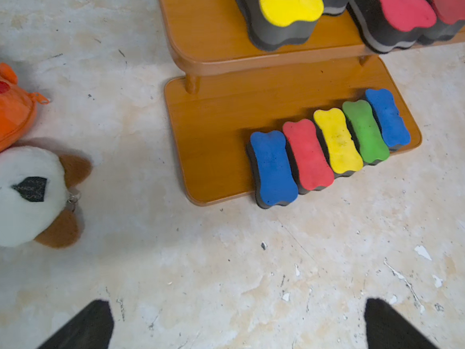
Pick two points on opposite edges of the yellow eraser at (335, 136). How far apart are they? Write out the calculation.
True span ≈ 7.0 cm
Endpoints: (325, 110), (351, 173)
Span in pixels = √((351 − 325)² + (173 − 110)²) = 68 px
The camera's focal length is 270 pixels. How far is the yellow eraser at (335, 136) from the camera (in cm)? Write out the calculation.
Depth = focal length × true span ÷ span in pixels = 270 × 7.0 ÷ 68 = 27.8 cm
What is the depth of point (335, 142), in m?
0.280
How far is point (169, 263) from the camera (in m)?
0.237
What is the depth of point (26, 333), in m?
0.200
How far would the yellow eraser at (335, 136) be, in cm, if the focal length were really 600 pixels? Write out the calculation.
Depth = focal length × true span ÷ span in pixels = 600 × 7.0 ÷ 68 = 61.8 cm
